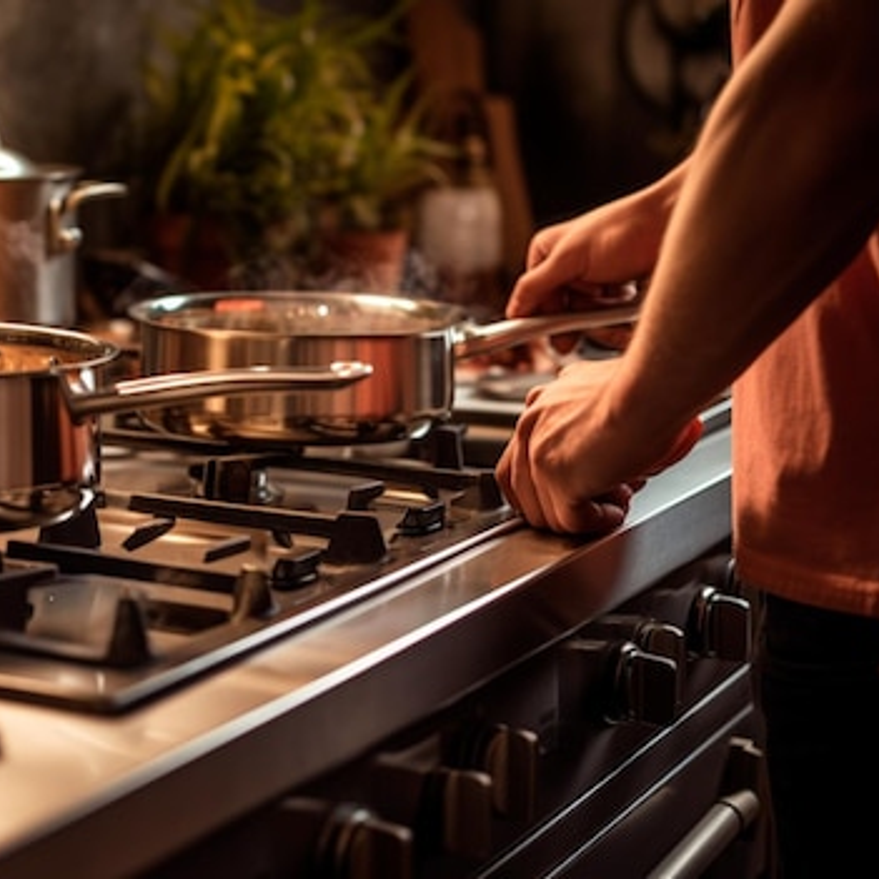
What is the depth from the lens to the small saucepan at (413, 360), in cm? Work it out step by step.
Opposite edges: (129, 316), (637, 316)
True size across the line of sight ≈ 34.5 cm
Size in the image = 637 − 129 = 508 px
Focal length ≈ 2270 px
Distance = focal length × true size / size in the image = 2270 × 34.5 / 508 = 154.2 cm
